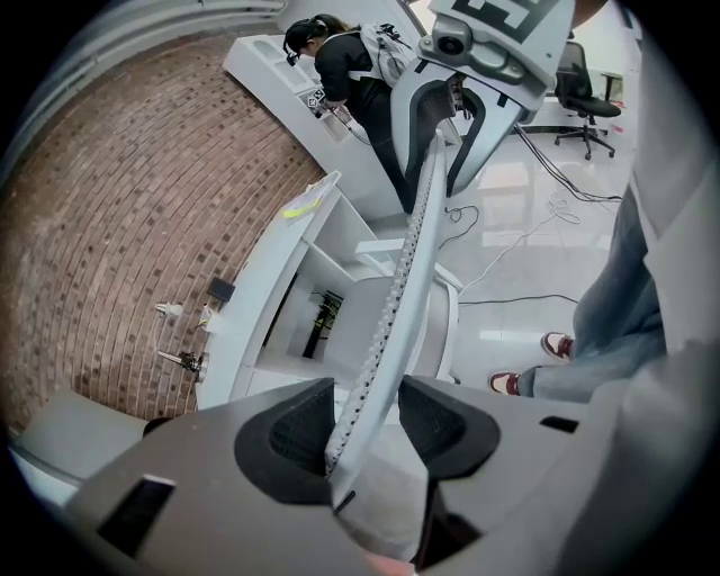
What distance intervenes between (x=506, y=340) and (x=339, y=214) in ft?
3.39

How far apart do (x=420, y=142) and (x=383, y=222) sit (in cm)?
152.5

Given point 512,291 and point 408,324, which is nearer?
point 408,324

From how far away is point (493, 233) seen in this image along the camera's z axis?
0.86 m

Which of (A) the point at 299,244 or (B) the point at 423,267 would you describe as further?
(A) the point at 299,244

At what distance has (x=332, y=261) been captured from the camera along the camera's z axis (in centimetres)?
73.0

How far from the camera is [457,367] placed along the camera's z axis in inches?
27.62

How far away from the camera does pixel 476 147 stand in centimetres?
8.9

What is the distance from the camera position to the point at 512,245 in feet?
2.52

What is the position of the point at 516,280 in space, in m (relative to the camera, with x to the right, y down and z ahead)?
(0.790, -0.047, 0.689)

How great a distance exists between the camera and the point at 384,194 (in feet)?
4.43

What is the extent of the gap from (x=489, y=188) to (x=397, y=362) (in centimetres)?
156.5

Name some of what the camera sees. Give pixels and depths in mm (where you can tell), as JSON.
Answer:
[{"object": "brown brick wall", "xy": [125, 226]}, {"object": "white desk", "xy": [282, 260], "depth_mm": 546}]

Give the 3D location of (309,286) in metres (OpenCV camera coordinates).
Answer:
(-0.360, -0.024, 1.134)

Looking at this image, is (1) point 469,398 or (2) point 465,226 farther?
(2) point 465,226

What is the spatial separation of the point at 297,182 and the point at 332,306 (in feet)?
3.28

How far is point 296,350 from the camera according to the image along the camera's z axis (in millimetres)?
1109

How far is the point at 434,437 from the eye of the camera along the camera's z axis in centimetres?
6.5
